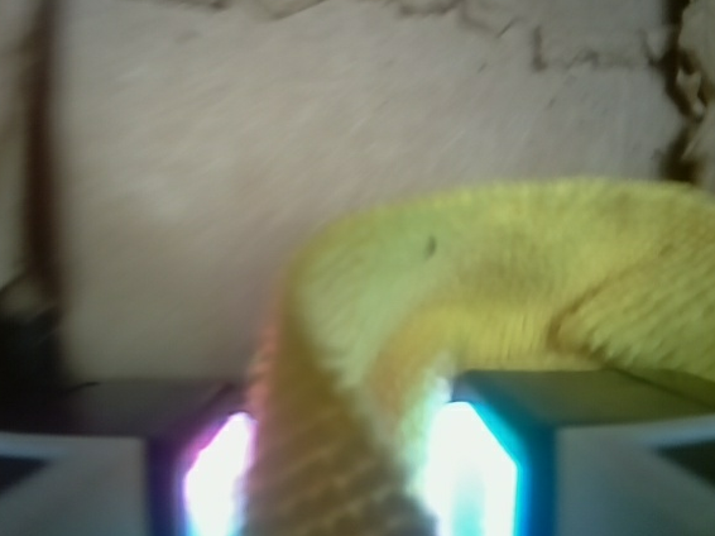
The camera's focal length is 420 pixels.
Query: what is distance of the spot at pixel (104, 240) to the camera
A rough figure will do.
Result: Approx. 0.06 m
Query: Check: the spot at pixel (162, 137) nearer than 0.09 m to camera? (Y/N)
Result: Y
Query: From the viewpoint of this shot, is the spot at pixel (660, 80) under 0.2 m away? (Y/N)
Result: Y
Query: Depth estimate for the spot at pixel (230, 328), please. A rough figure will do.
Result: Approx. 0.06 m
